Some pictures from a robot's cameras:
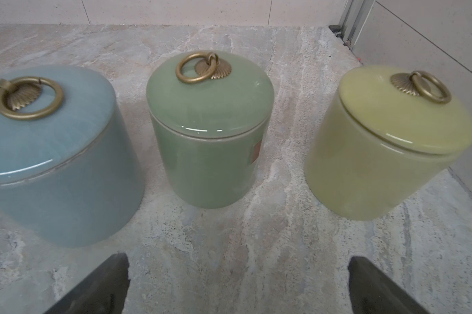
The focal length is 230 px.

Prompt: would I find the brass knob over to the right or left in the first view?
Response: left

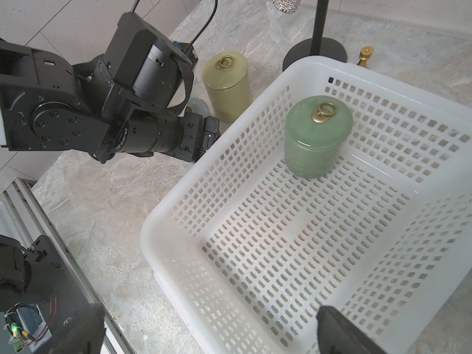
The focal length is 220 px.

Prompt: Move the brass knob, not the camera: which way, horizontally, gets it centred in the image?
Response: left

